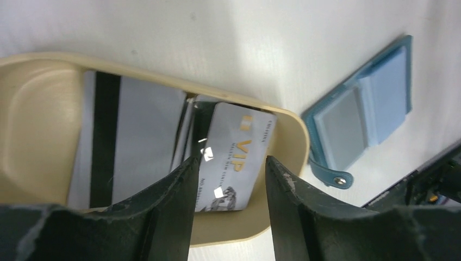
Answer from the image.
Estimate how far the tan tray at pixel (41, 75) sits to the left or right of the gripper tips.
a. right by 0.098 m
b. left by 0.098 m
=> b
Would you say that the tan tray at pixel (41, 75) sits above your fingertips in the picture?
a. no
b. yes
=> b
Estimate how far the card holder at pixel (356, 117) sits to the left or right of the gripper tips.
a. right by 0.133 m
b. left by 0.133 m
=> a
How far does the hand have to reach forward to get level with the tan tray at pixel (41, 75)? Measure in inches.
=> 0.8 in.
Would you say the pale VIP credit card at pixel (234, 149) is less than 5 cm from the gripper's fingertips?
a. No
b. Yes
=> b
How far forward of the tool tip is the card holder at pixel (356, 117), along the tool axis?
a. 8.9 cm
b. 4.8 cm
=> a
